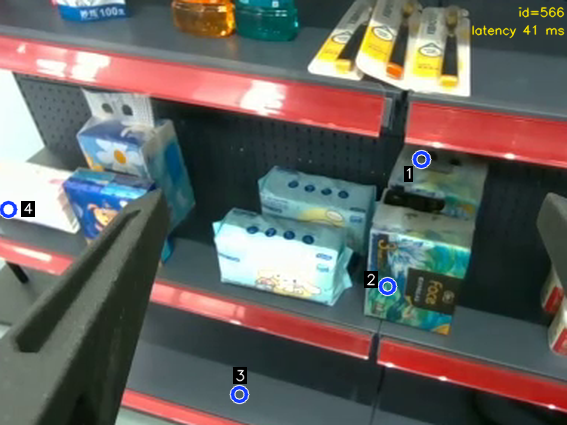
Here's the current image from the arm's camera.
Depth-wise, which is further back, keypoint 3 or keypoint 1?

keypoint 3

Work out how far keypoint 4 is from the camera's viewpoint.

approx. 37.4 inches

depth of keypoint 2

approx. 26.9 inches

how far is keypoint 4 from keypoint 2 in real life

approx. 28.6 inches

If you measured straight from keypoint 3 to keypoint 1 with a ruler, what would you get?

approx. 25.4 inches

